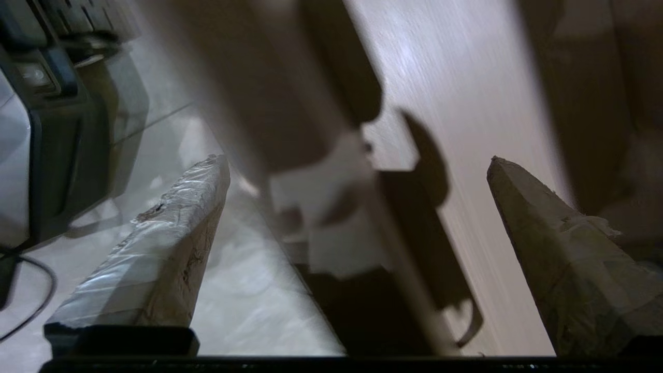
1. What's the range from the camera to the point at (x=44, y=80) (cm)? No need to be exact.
30
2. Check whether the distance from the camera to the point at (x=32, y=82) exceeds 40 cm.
No
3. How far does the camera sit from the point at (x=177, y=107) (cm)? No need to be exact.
52
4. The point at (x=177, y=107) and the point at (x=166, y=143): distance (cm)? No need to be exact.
6
